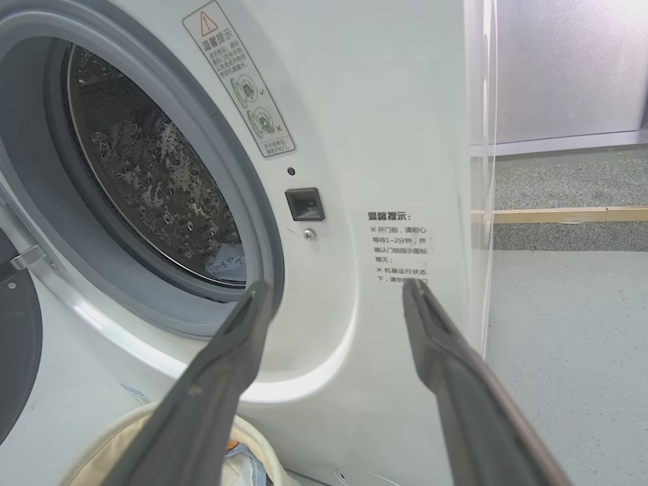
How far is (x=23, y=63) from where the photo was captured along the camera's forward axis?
265 millimetres

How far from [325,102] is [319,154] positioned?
3.7cm

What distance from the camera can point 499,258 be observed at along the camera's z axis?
74.5 centimetres

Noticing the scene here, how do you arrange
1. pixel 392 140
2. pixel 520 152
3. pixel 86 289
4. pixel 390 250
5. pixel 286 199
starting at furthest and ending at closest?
pixel 520 152
pixel 86 289
pixel 286 199
pixel 390 250
pixel 392 140

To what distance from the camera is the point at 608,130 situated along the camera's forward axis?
0.805 meters

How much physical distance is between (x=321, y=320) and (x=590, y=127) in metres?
0.957

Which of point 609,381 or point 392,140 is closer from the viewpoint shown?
point 392,140

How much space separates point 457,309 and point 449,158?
0.084 m

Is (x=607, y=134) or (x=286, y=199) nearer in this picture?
(x=286, y=199)

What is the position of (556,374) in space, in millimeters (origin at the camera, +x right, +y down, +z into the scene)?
(367, 208, 506)

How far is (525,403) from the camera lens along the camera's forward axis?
0.485 metres

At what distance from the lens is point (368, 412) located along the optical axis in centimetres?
27.4

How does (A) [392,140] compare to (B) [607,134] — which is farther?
(B) [607,134]

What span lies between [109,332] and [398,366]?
0.394 m

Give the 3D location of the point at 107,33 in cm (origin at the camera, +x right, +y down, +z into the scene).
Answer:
(-12.3, -11.9, 18.8)

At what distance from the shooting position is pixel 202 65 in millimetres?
176

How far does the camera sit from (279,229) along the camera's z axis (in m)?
0.223

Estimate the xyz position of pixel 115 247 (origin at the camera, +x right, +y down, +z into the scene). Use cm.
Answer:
(-25.5, 0.5, 41.5)

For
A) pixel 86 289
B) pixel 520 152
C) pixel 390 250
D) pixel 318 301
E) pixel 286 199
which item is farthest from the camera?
pixel 520 152

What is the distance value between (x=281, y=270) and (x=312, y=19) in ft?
0.540

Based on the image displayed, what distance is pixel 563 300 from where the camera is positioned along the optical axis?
61.1 cm

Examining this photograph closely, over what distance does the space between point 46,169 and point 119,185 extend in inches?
4.70

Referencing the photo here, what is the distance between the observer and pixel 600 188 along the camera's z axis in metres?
0.689
